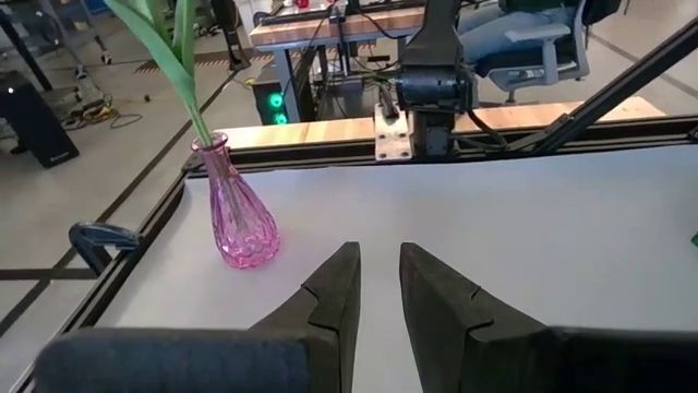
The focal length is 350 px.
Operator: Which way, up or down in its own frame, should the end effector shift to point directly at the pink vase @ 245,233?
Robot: Down.
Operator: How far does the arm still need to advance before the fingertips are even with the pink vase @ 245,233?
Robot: 23.8 cm.
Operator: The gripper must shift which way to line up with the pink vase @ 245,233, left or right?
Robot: Left.
